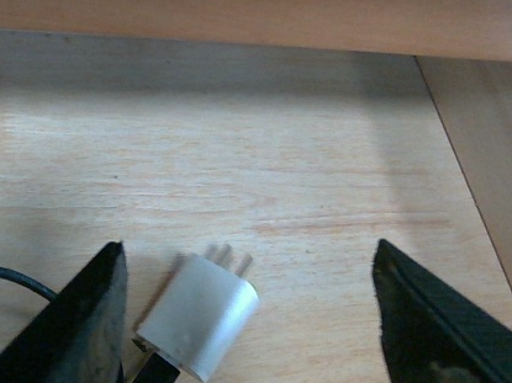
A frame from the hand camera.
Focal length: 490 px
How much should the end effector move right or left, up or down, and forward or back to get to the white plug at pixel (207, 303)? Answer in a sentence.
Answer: Expressed in the hand's own frame, the displacement to the white plug at pixel (207, 303) is 2 mm left, 111 mm down and 98 mm forward.
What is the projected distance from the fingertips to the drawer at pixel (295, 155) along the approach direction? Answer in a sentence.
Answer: Projected onto the approach axis, the distance from the fingertips to the drawer at pixel (295, 155) comes to 200 mm.
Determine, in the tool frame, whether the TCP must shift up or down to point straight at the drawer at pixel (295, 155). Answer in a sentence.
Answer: In the end effector's frame, the vertical direction toward the drawer at pixel (295, 155) is down.
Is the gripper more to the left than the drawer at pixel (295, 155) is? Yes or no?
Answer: yes
